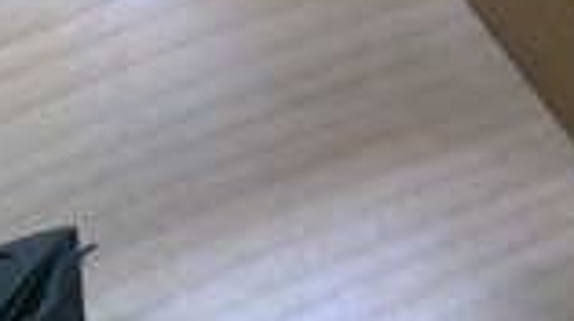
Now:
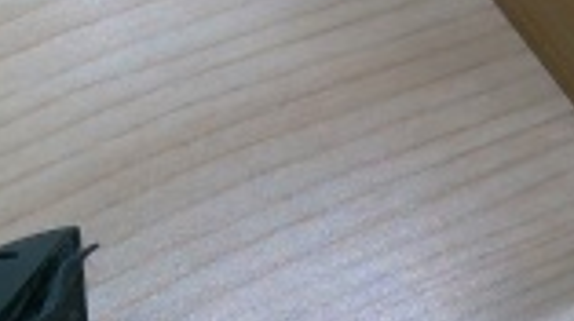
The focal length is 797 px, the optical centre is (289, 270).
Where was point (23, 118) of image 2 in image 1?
out of view
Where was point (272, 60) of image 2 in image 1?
[259, 131]
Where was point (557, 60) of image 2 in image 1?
[569, 127]
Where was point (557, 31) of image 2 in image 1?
[568, 96]
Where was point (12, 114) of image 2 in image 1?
out of view
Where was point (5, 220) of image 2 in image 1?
out of view
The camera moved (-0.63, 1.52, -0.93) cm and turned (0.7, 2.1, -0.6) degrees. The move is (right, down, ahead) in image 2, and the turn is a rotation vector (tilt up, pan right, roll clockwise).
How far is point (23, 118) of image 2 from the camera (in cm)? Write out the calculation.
Same point in image 1: out of view, so can't triangulate
Depth ≈ 12.7 cm
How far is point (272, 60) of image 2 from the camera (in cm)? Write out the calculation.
Same point in image 1: (259, 131)
Lens distortion: small
With the camera's turn undone = (259, 131) rotated by (-0.7, -2.1, 0.6) degrees = (231, 140)
Parallax in y = 140 - 60 = 80 px
Pixels from centre = 140 - 270 = -130 px
Depth = (focal length · move down - pixels from centre · move ahead) / parallax = (797 · 1.52 - (-130) · (-0.93)) / 80 = (1211.44 - 120.9) / 80 = 1090.54 / 80 = 13.6 cm
